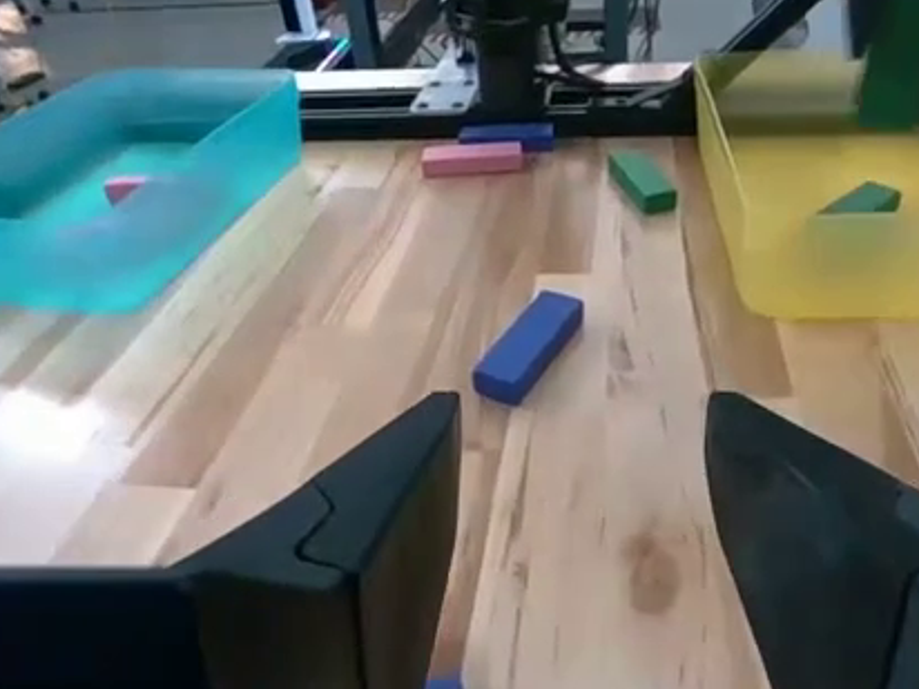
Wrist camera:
Turning the photo 90 degrees so its left edge becomes the bottom, would the green block at <645, 186> be above or below the gripper?
Answer: above
Which side of the green block at <645, 186> do I put my fingers on to slide it closer to the gripper, left or right, in the camera view?
Answer: right
